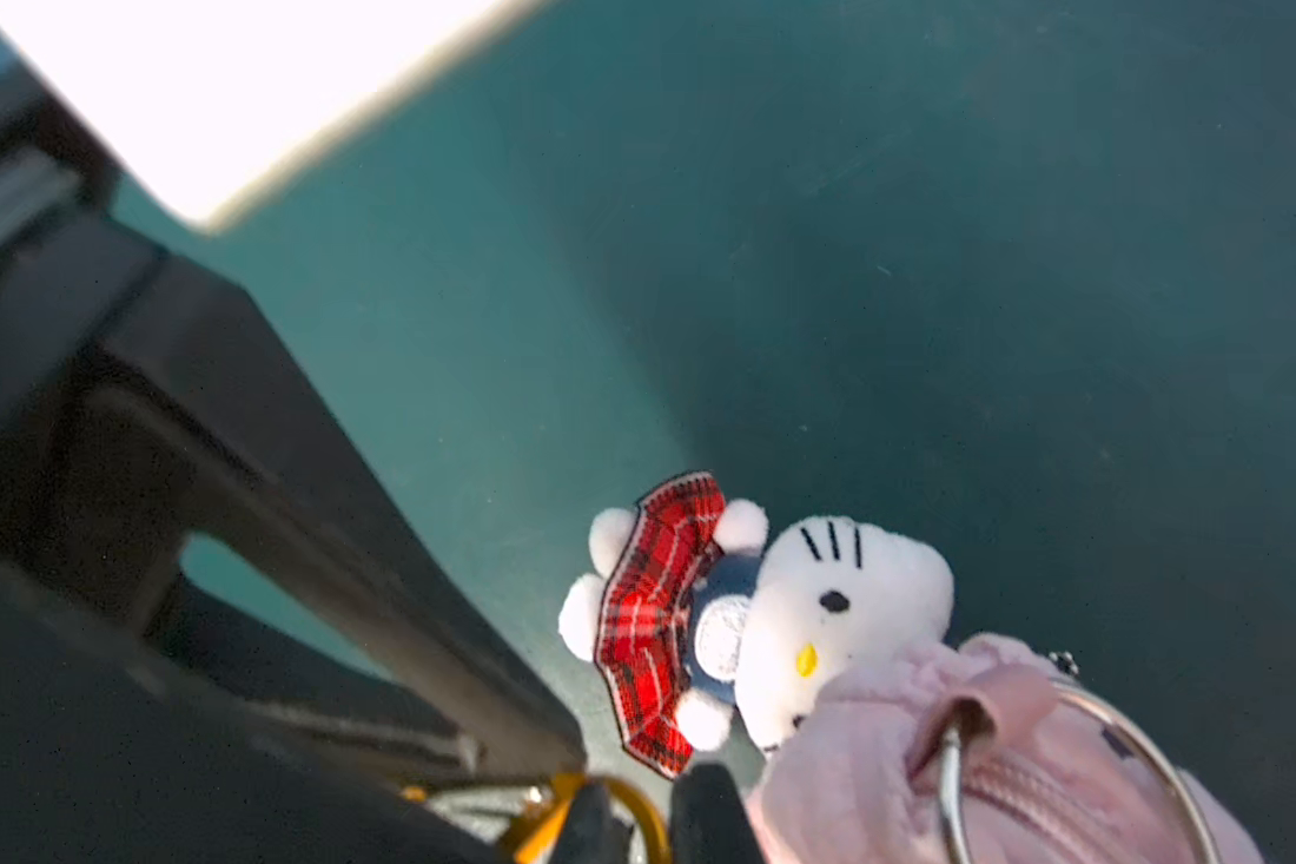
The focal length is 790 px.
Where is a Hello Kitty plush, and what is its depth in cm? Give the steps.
Position in the image: (712, 620)
Endpoints: (606, 678), (869, 525)
Span in the image = sqrt((869 - 606)**2 + (678 - 525)**2) = 304 px
Real span ~ 6.7 cm
Depth = focal length * real span / span in the image = 790 * 6.7 / 304 = 17.4 cm
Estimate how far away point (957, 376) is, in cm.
21.3
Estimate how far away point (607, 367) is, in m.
0.247
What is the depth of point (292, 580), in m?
0.087
